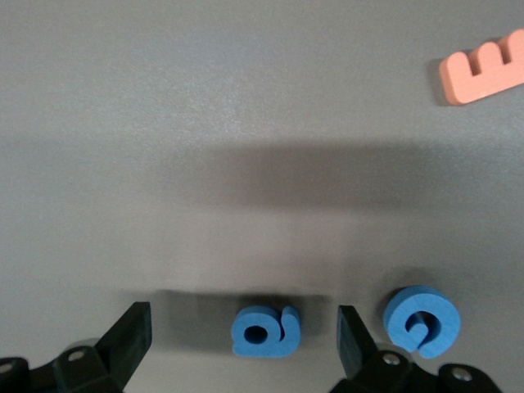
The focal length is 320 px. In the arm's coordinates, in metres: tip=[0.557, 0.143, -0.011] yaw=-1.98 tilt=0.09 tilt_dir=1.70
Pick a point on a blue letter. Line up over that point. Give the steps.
Blue letter: pixel (265, 332)
Spot straight below the gripper: (244, 320)
Gap right in the picture ~ 0.011 m
Gap up in the picture ~ -0.003 m
Picture right, in the arm's axes = (cos(yaw), sin(yaw)) = (cos(-1.98), sin(-1.98)) = (-0.398, -0.917)
Picture up, in the arm's axes = (-sin(yaw), cos(yaw)) = (0.917, -0.398)
Move = gap right * picture right + gap up * picture up = 0.011 * (-0.398, -0.917) + (-0.003) * (0.917, -0.398) = (-0.007, -0.009) m
Goal = tip + move = (0.557, 0.143) + (-0.007, -0.009) = (0.550, 0.134) m
Length of the move = sqrt((-0.007)**2 + (-0.009)**2) = 0.011 m
Already lined up (within 0.02 m)? 0.011 < 0.02, so yes
